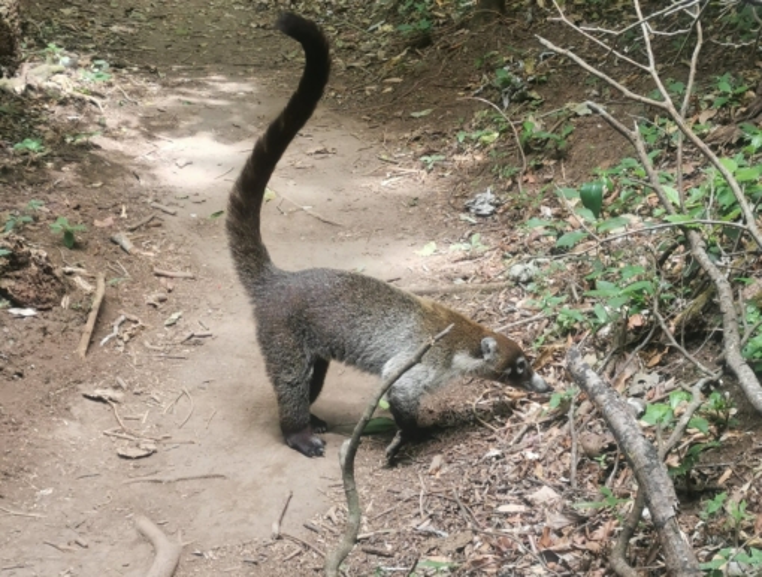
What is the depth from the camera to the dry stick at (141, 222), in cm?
749.2
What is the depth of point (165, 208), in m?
7.85
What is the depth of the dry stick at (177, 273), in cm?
691.0
